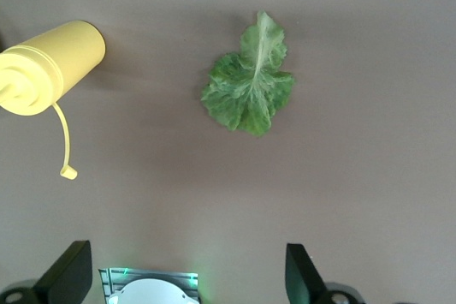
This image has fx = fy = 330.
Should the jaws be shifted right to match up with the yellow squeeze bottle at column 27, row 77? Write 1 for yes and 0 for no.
0
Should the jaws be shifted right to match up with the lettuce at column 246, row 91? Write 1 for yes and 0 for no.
1
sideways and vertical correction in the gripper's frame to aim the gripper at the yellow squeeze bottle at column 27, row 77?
15.4 centimeters left, 9.2 centimeters up.
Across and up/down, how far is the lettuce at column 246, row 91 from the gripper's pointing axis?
5.9 centimeters right, 8.0 centimeters up.
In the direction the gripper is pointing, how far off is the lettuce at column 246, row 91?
Roughly 30.0 centimeters.
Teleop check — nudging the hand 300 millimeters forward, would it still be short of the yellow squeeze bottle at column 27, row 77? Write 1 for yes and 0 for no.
0
